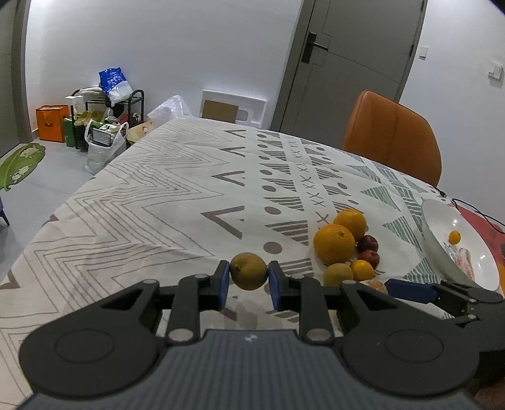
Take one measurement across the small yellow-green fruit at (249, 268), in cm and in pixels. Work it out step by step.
Real span ≈ 2.4 cm
Endpoints: (249, 252), (249, 290)
Apparent span = 290 - 252 = 38 px
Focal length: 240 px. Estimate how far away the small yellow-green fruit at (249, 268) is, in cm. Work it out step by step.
Depth = focal length * real span / apparent span = 240 * 2.4 / 38 = 15.2 cm
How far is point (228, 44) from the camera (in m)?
1.288
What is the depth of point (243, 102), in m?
1.516
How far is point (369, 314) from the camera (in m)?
0.064
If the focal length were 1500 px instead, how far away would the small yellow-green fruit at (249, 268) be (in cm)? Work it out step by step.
Depth = focal length * real span / apparent span = 1500 * 2.4 / 38 = 94.7 cm
